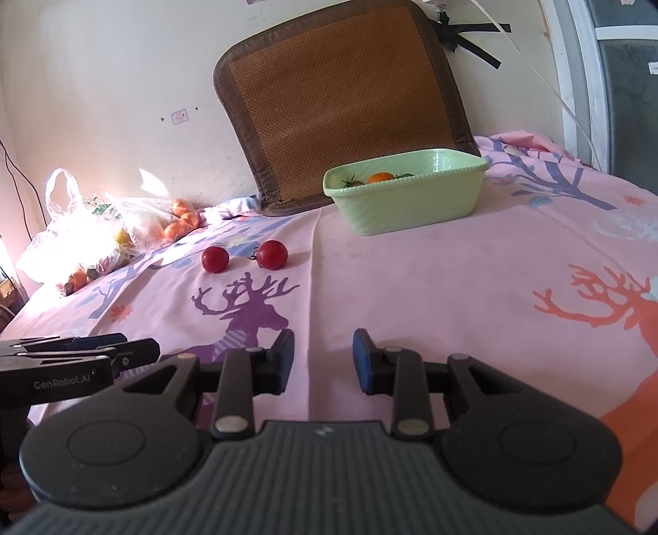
[INFO] the green tray at [405, 206] distance from lens: 268 millimeters.
[INFO] the pink tablecloth at [411, 288] distance from lens: 201 millimeters.
[INFO] the woven mat at [341, 99] distance from lens: 439 millimeters.
[INFO] the spot at [537, 189] distance from lens: 297 millimeters.
[INFO] the spot at [120, 259] distance from lens: 431 millimeters.
[INFO] the spot at [399, 20] distance from lens: 363 millimeters.
[INFO] direct distance the woven mat at [341, 99]–the pink tablecloth at [411, 288]: 369 millimeters.
[INFO] the spot at [446, 162] depth from viewpoint: 365 millimeters.
